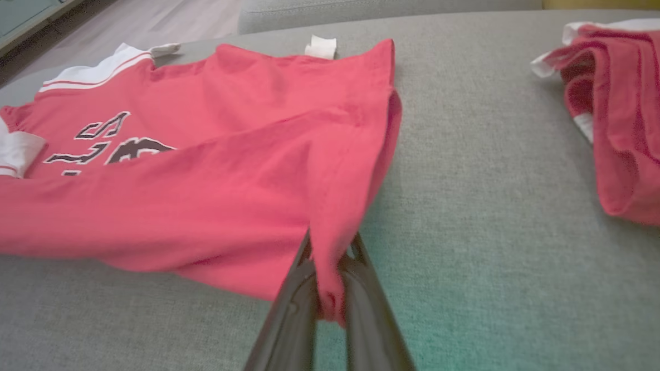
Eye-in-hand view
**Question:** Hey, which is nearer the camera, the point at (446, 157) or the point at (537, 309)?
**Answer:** The point at (537, 309).

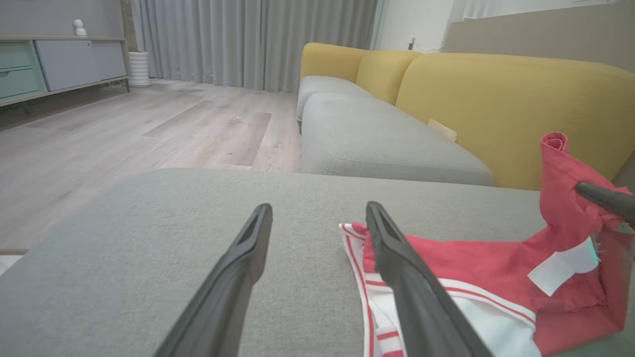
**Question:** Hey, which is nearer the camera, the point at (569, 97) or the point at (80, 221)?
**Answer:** The point at (80, 221).

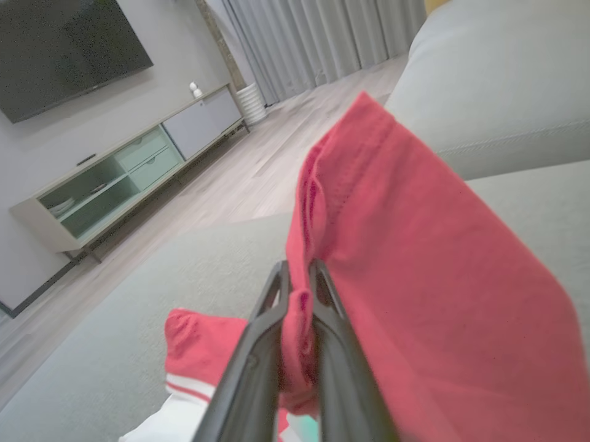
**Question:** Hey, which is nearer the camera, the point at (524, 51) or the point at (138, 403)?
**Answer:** The point at (138, 403).

